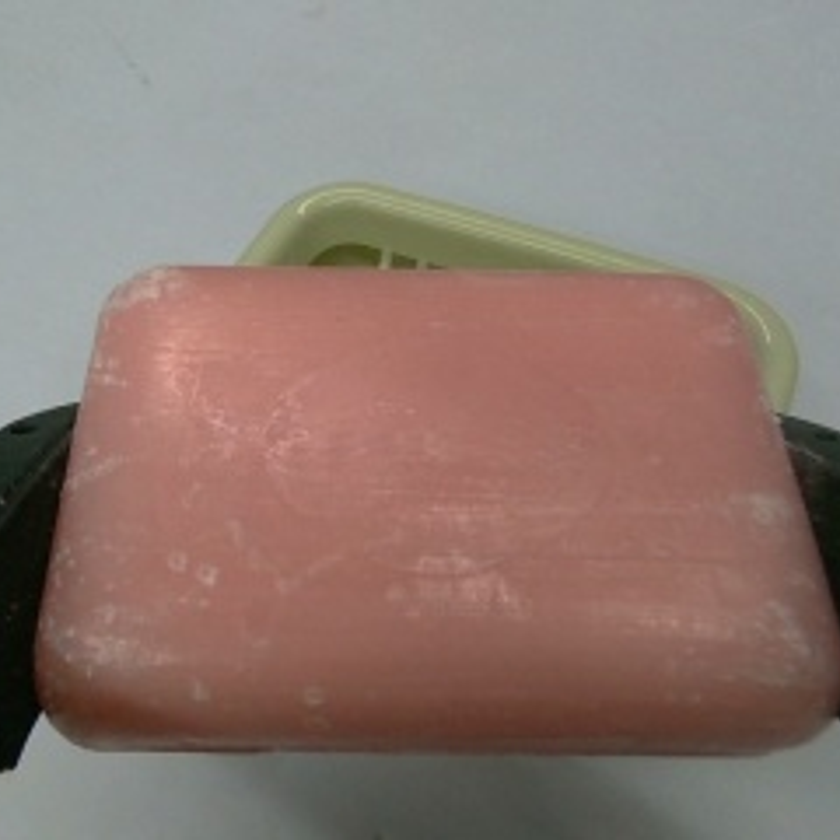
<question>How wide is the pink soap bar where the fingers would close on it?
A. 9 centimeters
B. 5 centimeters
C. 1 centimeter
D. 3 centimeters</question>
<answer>B</answer>
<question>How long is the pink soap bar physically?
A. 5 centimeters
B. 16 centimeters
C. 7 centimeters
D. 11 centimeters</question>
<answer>C</answer>
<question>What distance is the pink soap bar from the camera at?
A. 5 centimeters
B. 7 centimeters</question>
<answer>B</answer>
